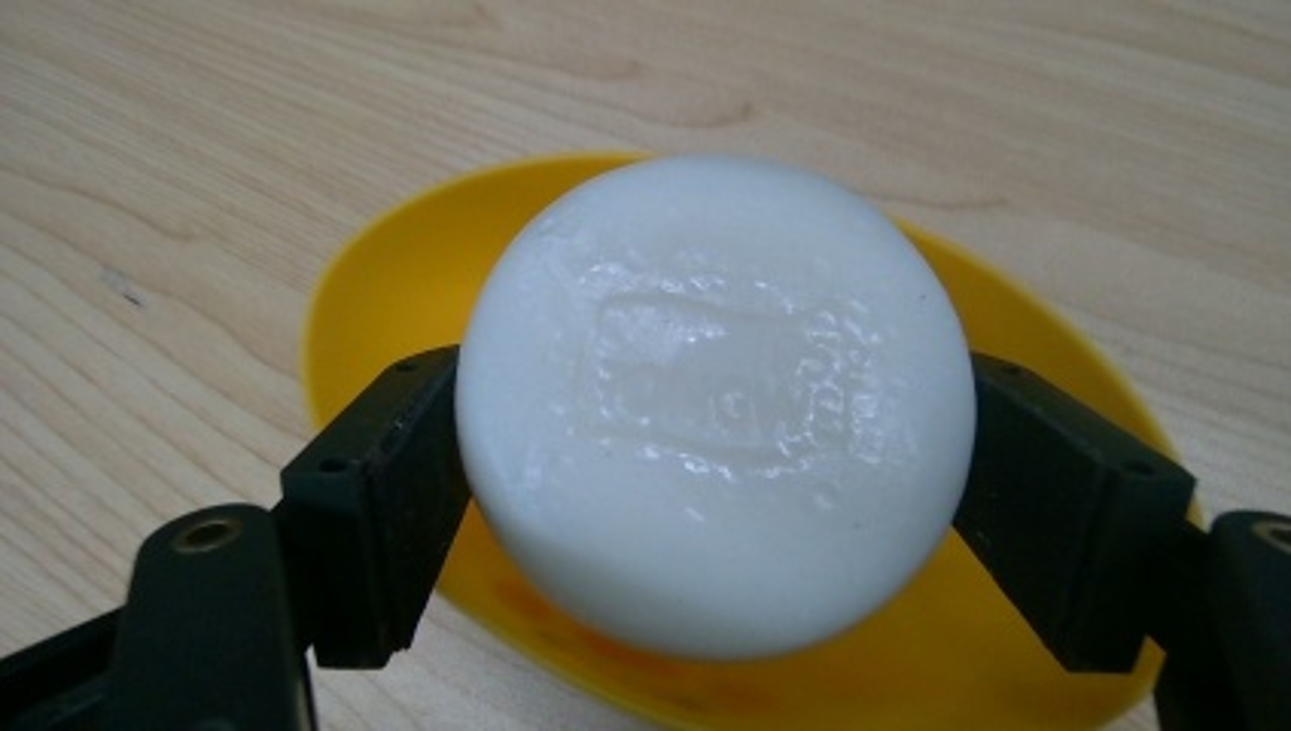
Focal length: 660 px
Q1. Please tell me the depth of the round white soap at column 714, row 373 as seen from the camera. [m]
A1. 0.073 meters

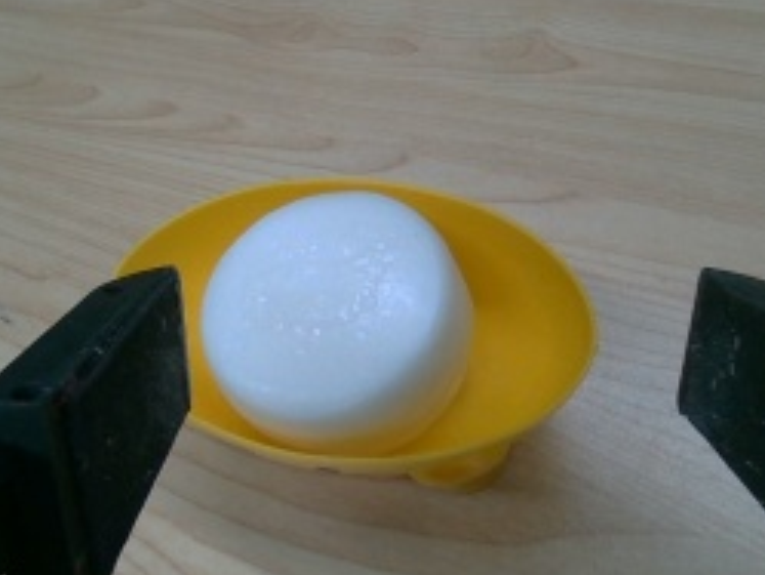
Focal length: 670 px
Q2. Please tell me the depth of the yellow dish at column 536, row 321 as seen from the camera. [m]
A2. 0.163 meters

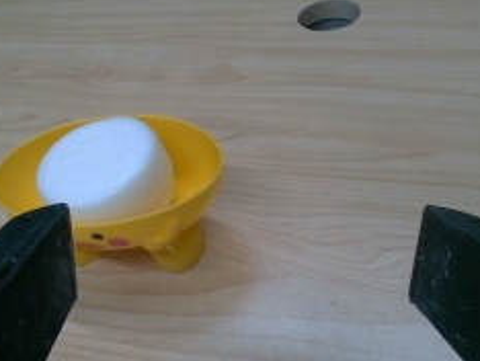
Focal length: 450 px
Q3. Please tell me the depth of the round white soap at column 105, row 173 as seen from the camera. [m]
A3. 0.207 meters

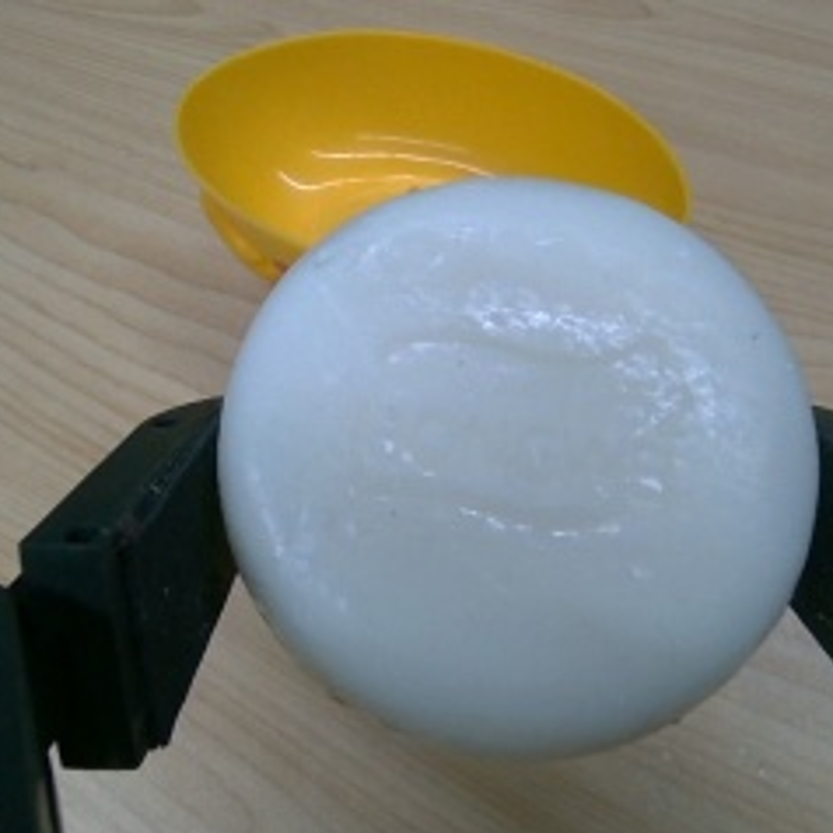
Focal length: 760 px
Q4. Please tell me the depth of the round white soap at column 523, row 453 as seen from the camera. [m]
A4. 0.073 meters

